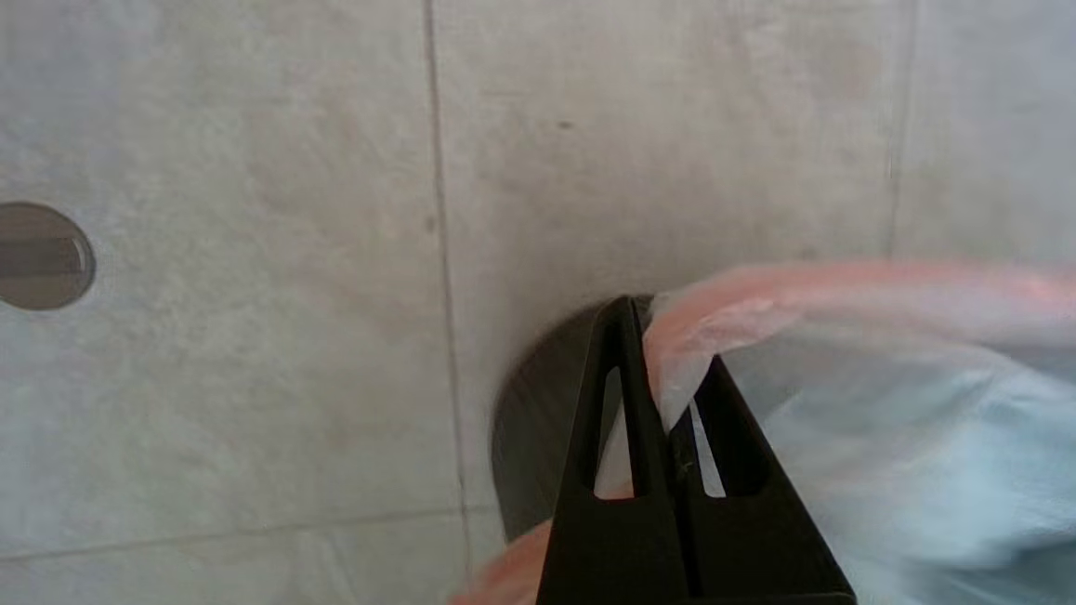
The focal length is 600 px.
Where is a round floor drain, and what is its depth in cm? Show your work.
Location: (43, 256)
Edge pixels: (48, 206), (48, 310)
Size in pixels = 310 - 206 = 104 px
Actual size ~ 5.9 cm
Depth = focal length * actual size / size in pixels = 600 * 5.9 / 104 = 34.0 cm
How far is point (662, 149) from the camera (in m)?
0.38
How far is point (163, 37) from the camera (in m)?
0.33
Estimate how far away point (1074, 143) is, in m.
0.43
